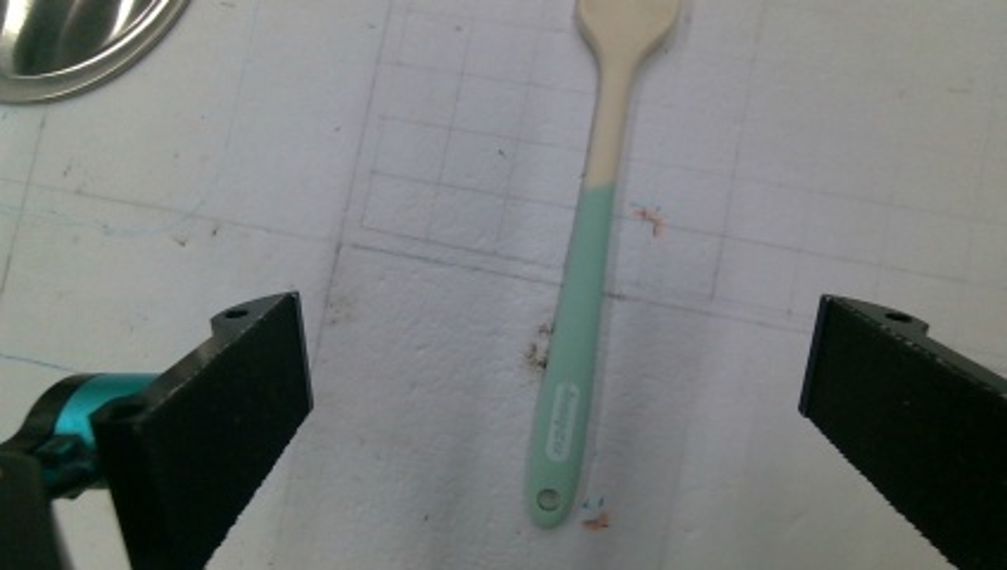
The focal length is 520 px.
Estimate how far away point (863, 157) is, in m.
0.161
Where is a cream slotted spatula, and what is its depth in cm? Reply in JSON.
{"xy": [623, 24], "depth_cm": 17.2}
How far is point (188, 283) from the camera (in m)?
0.184
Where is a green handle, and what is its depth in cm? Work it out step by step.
Position in the image: (568, 383)
Edge pixels: (545, 526), (596, 186)
Size in the image = √((596 − 545)² + (526 − 186)²) = 344 px
Physical size ≈ 11.1 cm
Distance = focal length × physical size / size in the image = 520 × 11.1 / 344 = 16.8 cm
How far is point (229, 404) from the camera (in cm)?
7.3
